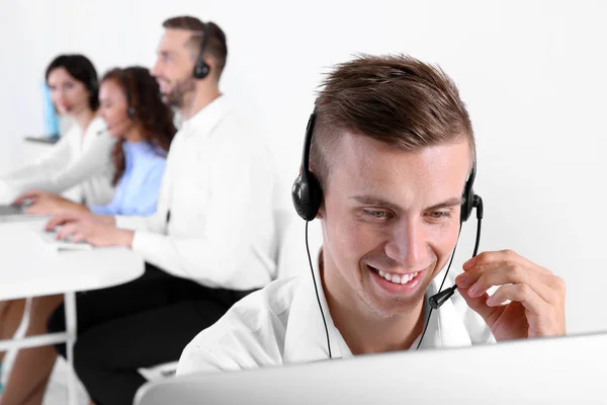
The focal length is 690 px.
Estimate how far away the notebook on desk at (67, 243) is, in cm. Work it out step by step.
Edges: (39, 231), (91, 249)
Real size ≈ 12.2 cm
Size in the image = sqrt((91 - 39)^2 + (249 - 231)^2) = 55 px
Depth = focal length * real size / size in the image = 690 * 12.2 / 55 = 153.1 cm
